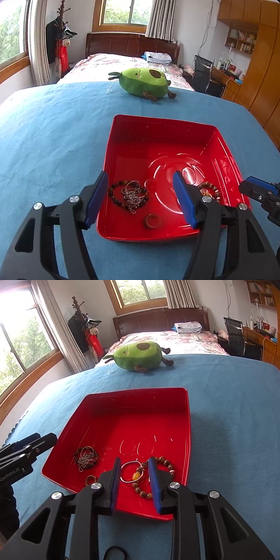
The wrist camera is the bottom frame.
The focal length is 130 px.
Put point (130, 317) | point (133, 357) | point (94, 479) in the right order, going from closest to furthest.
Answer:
point (94, 479), point (133, 357), point (130, 317)

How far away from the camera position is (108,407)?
0.333 metres

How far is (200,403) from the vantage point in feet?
0.967

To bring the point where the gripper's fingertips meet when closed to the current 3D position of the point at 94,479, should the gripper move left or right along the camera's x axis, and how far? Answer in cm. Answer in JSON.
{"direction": "left", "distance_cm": 8.3}

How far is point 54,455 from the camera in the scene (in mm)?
223

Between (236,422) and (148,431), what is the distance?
201mm

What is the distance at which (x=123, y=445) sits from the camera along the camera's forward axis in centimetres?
27.0

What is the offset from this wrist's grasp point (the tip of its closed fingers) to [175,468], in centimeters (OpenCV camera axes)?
(6.7, 3.9, 8.3)

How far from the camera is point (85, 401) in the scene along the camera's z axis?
1.037ft

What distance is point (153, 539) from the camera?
137 millimetres

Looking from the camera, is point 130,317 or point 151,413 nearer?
point 151,413

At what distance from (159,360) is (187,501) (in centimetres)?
45.5

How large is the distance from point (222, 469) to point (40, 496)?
1.314 ft

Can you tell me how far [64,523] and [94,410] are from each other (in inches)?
12.56

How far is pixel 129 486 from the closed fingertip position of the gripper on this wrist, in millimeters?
106

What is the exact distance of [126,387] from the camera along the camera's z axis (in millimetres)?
411

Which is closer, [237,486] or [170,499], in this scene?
[170,499]

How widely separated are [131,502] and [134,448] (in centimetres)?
10.8

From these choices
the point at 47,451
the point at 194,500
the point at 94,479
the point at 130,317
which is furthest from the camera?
the point at 130,317

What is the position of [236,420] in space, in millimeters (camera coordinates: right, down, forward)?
(216, -3, 237)

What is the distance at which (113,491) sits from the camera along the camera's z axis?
0.072 meters

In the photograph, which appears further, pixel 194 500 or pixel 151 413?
pixel 151 413

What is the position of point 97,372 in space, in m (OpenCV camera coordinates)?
(-0.204, -0.232, 0.589)

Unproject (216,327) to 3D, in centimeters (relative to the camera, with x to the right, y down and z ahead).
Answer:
(146.6, -176.8, 174.0)

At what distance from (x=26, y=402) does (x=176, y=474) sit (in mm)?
1635

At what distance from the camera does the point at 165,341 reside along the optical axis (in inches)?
65.47

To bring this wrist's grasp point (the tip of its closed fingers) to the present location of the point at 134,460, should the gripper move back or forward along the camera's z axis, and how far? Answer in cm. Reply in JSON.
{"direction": "forward", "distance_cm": 11.2}
